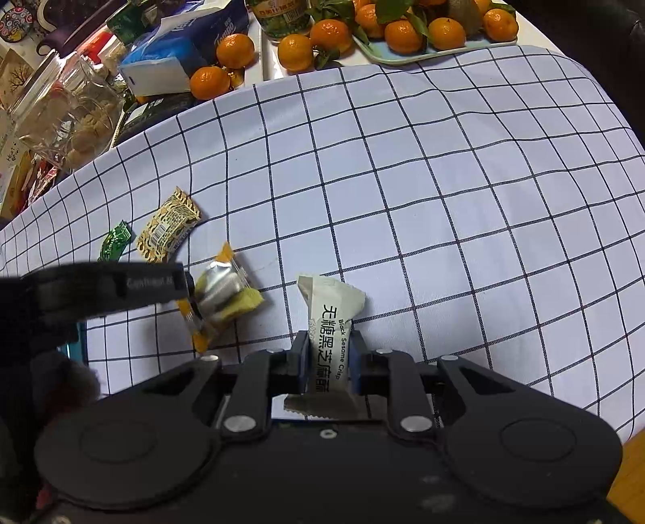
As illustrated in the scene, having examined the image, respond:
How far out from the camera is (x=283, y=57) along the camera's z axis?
0.816ft

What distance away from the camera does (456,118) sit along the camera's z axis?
0.703 feet

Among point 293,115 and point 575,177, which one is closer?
point 575,177

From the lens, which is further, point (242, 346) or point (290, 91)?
point (290, 91)

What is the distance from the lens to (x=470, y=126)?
21.0cm

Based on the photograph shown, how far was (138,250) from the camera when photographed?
238 mm

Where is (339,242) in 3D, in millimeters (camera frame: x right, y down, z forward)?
(6, -16, 208)

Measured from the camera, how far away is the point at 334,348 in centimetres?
13.6

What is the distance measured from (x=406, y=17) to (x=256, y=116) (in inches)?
7.06

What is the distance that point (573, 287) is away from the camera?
16.0cm

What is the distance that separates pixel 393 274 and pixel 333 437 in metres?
0.148

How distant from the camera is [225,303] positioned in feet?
0.603

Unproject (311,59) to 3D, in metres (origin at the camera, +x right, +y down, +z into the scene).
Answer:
(-0.019, -0.210, 0.254)

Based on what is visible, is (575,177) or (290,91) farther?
(290,91)

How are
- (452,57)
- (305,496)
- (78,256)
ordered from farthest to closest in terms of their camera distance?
(78,256)
(452,57)
(305,496)

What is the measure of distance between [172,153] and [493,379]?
0.312m

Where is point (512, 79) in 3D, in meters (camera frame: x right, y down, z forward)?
(0.181, -0.185, 0.216)

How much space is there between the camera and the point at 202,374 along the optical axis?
0.248 ft

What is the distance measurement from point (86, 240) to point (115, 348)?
0.150m

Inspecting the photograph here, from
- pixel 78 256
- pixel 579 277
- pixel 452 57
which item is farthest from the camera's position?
pixel 78 256

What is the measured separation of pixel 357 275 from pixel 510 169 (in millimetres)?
144

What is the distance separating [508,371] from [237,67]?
364 mm

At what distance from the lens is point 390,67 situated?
0.797ft
